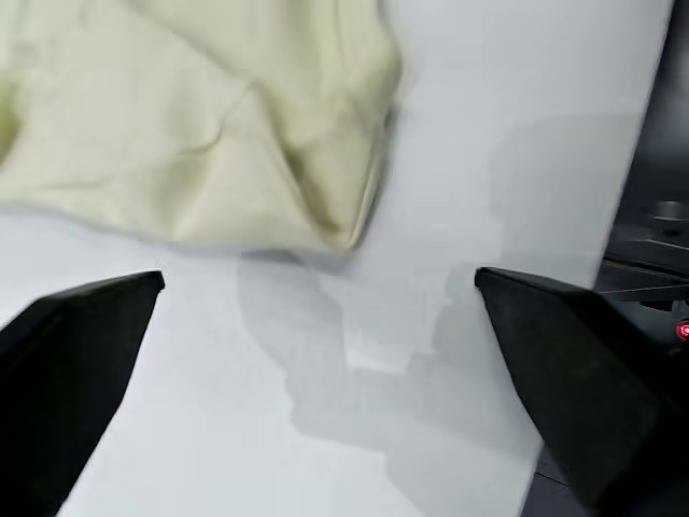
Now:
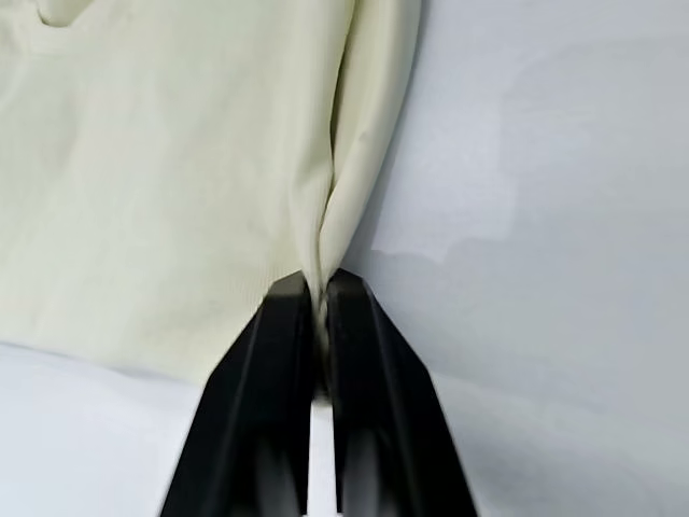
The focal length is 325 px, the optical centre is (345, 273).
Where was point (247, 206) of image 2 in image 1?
out of view
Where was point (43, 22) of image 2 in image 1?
out of view
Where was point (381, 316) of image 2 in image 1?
on the gripper
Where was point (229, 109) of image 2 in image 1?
out of view
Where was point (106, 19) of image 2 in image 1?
out of view
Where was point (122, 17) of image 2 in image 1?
out of view
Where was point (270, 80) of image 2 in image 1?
out of view
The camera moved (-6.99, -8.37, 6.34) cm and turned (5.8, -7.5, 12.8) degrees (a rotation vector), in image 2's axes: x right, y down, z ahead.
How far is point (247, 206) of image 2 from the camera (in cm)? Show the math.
Match in image 1: out of view, so can't triangulate
Estimated depth ≈ 11.0 cm
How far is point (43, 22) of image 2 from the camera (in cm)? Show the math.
Match in image 1: out of view, so can't triangulate
Estimated depth ≈ 17.2 cm
